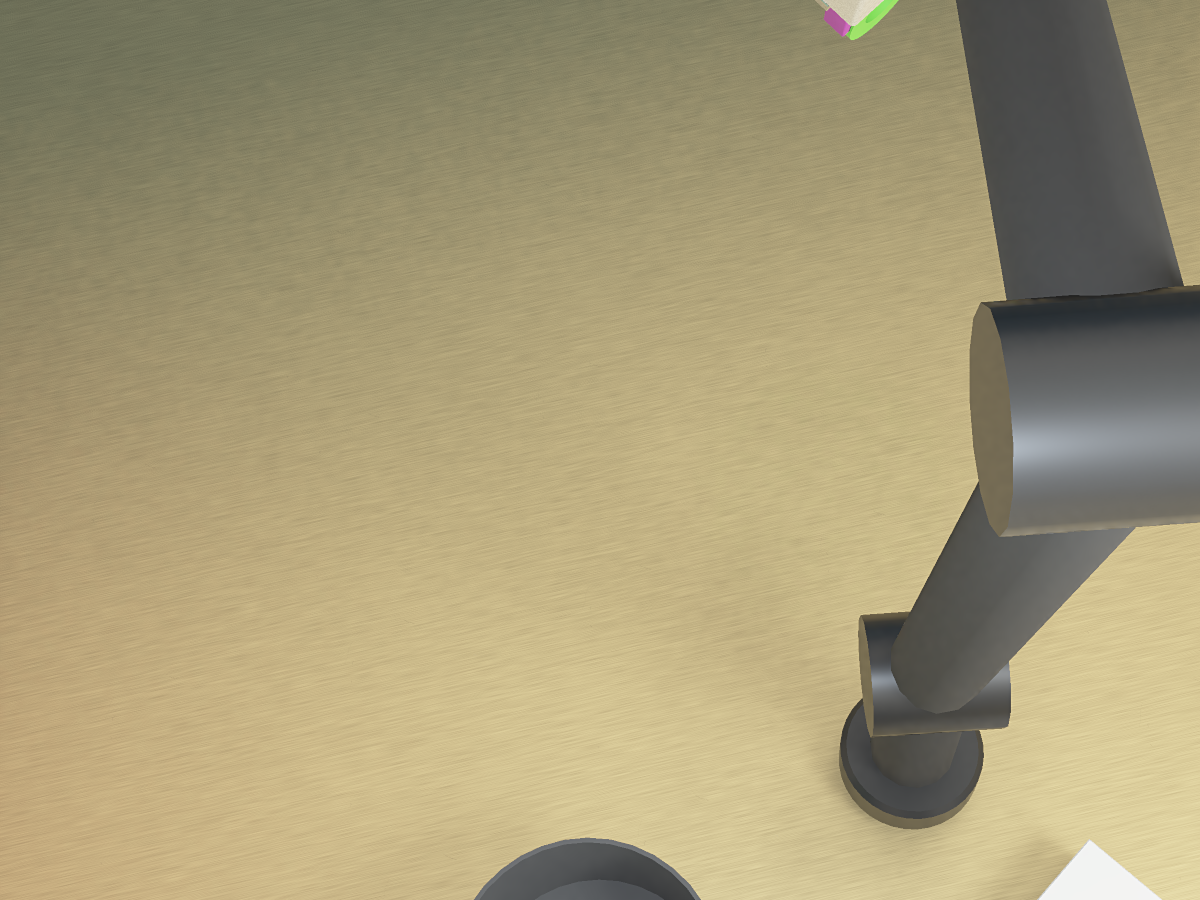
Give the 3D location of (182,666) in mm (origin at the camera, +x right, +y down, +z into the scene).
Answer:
(-308, 160, 1264)

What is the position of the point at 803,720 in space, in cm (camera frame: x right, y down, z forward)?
(14.3, 19.1, 120.6)

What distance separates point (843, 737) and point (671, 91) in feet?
1.959

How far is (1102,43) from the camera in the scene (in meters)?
0.618

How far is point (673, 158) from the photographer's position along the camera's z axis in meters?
1.437

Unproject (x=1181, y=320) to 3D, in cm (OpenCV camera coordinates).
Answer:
(17.1, -3.8, 50.4)

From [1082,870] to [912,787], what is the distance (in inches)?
4.69

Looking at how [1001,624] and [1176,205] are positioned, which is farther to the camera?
[1176,205]

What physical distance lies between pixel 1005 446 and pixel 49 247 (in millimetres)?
1119

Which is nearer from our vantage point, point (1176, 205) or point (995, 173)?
point (995, 173)

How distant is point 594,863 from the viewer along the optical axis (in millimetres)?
1127

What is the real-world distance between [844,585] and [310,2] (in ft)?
2.405

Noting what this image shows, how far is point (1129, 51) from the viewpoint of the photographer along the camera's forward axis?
1.448m

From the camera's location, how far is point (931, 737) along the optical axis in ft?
3.429

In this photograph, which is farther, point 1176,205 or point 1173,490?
point 1176,205

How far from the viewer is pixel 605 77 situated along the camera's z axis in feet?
4.862

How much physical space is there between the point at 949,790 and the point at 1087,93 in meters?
0.653

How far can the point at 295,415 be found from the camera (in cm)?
135.4

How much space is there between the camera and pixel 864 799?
114.7cm

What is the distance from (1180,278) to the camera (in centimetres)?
54.8

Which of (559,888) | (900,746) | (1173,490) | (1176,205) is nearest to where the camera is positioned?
(1173,490)

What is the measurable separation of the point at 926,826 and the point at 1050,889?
0.097m

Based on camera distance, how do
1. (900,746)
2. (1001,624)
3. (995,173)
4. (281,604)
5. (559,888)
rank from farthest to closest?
(281,604) > (559,888) > (900,746) > (1001,624) > (995,173)
